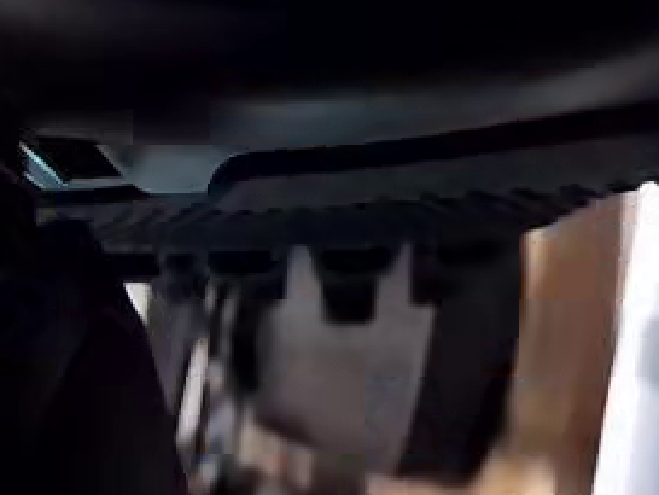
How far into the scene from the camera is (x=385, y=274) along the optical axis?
10.1 centimetres

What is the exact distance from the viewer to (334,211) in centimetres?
7.8

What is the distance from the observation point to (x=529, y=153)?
0.230ft

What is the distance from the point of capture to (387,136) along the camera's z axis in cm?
6.3

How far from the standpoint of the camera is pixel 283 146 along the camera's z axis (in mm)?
62

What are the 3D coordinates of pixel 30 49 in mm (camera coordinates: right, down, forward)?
(-22, -14, 53)

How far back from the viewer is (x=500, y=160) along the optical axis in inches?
2.78

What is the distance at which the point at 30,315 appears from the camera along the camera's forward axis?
60mm

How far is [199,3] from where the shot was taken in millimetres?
53

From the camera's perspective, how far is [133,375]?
2.86 inches

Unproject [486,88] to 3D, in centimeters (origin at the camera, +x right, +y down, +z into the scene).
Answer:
(1.1, -1.2, 5.9)
